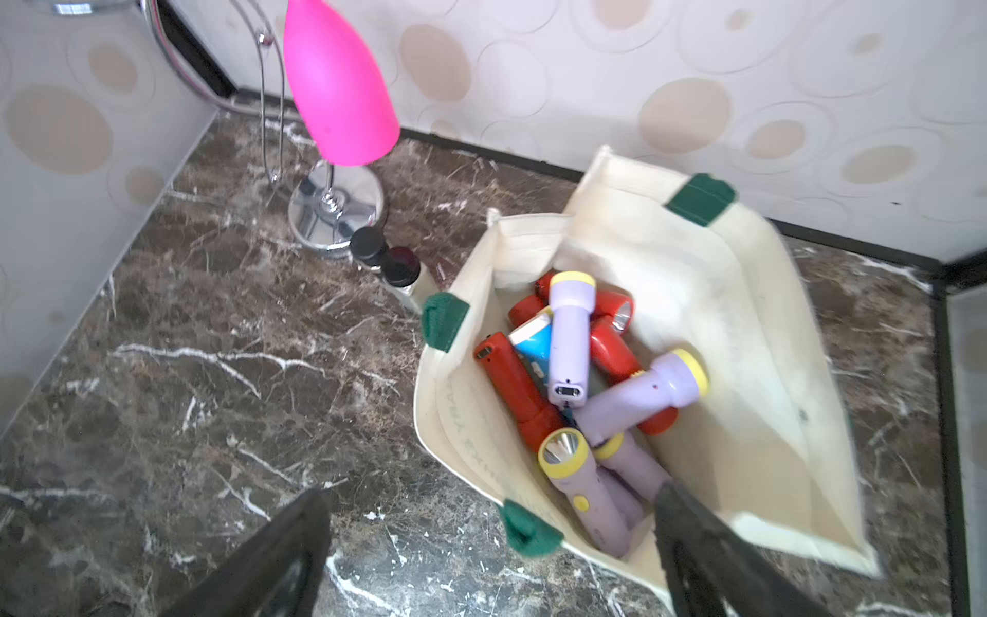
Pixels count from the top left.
(1) What is the real-world size of the lilac flashlight at pixel (573, 286) at its longest, in centimeters?
Solution: 12.4cm
(2) How far into the scene is the lilac flashlight at pixel (573, 286), counting from the camera, in centimeters?
Solution: 34.6cm
(3) Find the true width of the lilac flashlight at pixel (573, 286). In centimeters, please.
Solution: 3.6cm
